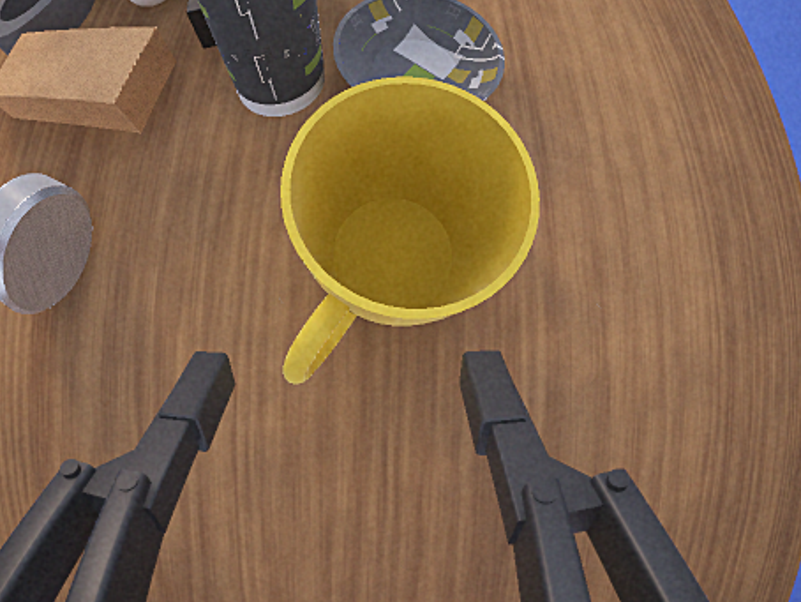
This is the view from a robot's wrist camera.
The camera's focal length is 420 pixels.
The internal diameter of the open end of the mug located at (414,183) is 3.5 inches.
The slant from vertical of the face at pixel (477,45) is 38°.
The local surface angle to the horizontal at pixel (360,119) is 89°.
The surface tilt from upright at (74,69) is 90°.
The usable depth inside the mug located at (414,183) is 4.2 inches.
